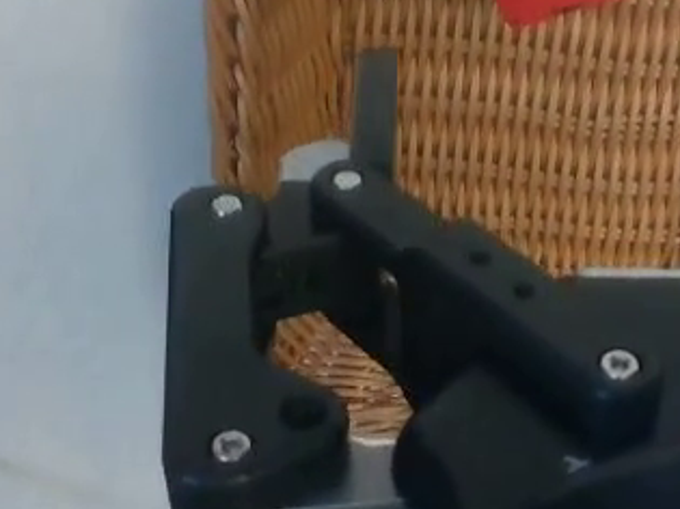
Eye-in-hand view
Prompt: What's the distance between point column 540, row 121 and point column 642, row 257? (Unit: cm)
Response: Somewhere around 7.1 centimeters.

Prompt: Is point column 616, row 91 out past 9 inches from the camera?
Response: yes

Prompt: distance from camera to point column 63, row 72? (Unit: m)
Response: I'd say 0.474 meters.

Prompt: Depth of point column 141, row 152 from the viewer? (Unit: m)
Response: Roughly 0.492 meters.

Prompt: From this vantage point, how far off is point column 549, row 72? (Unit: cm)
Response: Close to 43.6 centimeters.

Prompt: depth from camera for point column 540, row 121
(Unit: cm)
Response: Looks like 44.9 centimeters.

